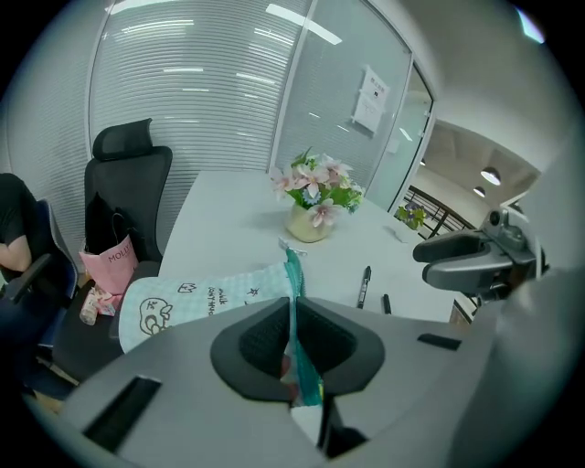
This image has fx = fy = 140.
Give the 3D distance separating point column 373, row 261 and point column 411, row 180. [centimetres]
231.6
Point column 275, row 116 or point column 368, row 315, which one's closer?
point column 368, row 315
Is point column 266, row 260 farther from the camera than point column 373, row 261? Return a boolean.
False
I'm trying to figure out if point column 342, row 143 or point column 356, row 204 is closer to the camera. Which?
point column 356, row 204
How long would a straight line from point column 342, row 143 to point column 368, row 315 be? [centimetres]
116.1
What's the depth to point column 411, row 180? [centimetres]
168.3
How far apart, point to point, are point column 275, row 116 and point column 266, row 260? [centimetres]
79.9
